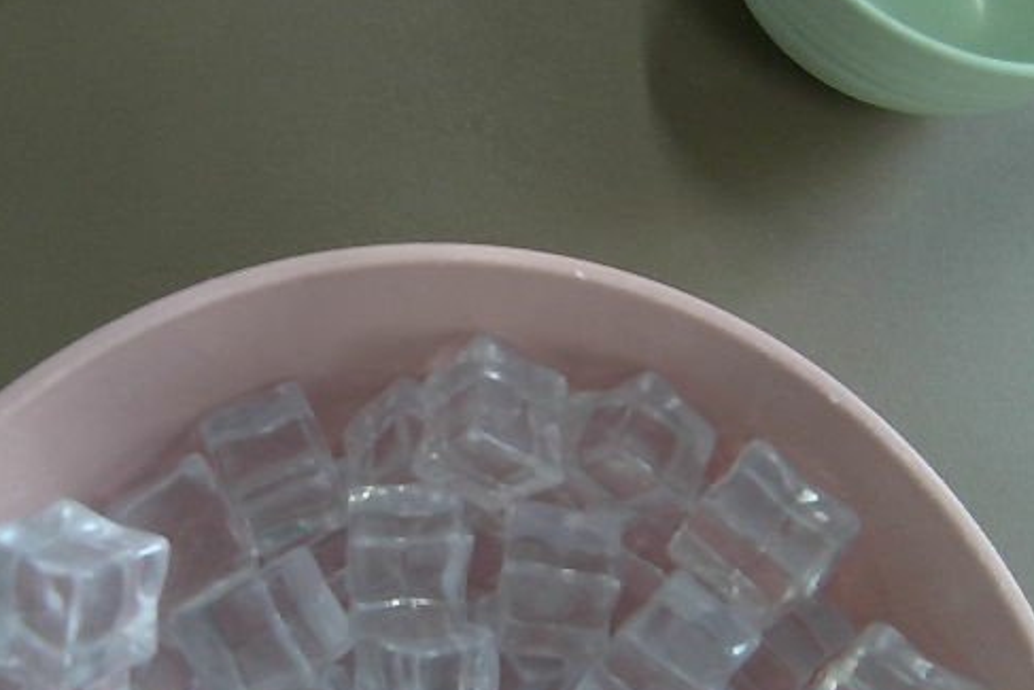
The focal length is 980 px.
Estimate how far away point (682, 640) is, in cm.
17.4
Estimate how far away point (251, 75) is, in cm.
27.3
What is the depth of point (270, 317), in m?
0.165
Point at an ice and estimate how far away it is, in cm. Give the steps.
Location: (761, 538)
Opposite edges: (708, 491), (820, 582)
Size in the image = √((820 − 708)² + (582 − 491)²) = 144 px
True size ≈ 2.4 cm
Depth = focal length × true size ÷ size in the image = 980 × 2.4 ÷ 144 = 16.3 cm
